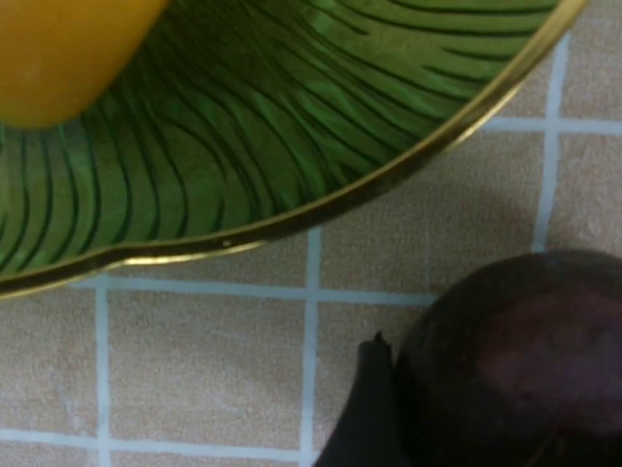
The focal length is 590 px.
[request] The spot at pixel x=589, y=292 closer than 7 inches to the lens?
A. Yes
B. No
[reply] A
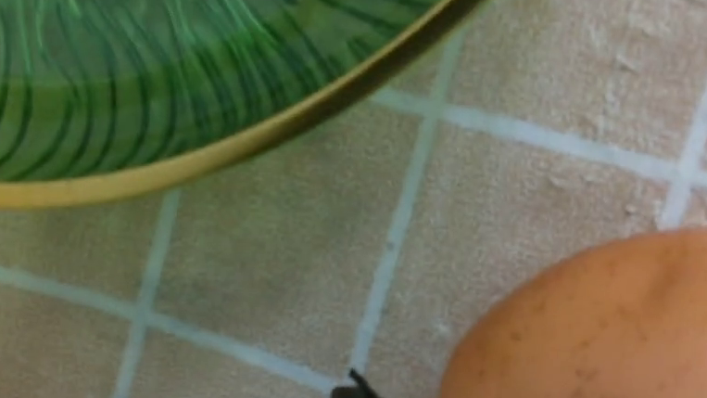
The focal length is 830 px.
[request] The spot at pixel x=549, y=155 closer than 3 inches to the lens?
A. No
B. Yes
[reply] A
